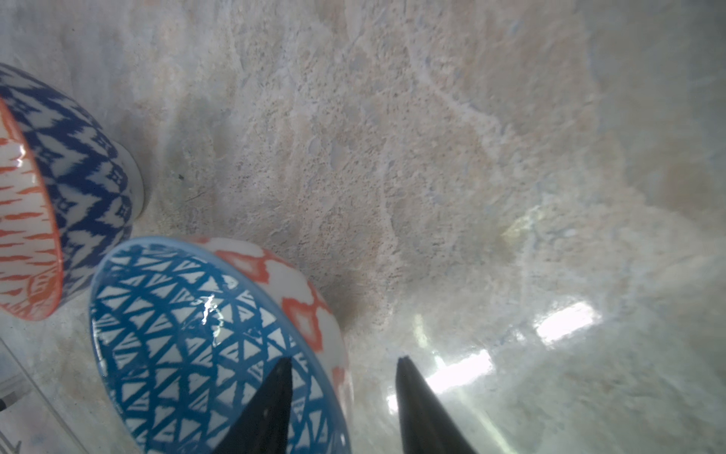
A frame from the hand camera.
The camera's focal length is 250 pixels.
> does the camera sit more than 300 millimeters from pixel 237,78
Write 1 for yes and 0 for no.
0
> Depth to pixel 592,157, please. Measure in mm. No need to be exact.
82 millimeters
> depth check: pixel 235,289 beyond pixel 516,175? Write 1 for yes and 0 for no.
1
